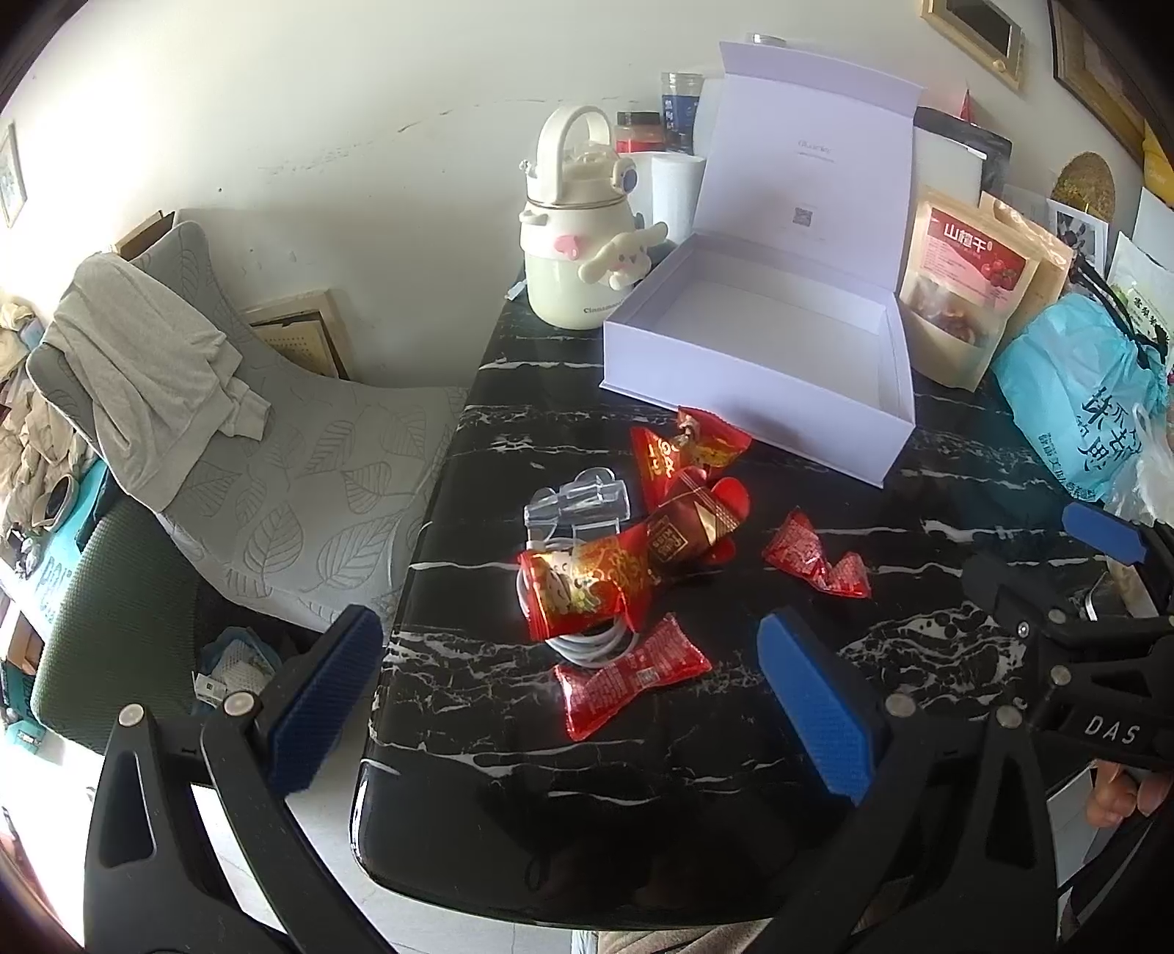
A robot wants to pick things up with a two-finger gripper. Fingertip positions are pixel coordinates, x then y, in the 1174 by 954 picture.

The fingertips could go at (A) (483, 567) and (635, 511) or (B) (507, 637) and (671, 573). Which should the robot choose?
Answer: B

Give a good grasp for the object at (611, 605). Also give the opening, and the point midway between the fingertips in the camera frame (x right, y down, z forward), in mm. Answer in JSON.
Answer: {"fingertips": [[509, 656], [676, 583]], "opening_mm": 90, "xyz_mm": [12, 72, 209]}

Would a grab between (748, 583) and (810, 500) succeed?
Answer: No

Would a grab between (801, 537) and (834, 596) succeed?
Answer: No

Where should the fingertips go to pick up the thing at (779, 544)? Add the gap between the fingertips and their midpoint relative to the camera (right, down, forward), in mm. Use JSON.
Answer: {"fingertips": [[799, 600], [834, 539]], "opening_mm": 50, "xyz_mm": [141, 56, 227]}

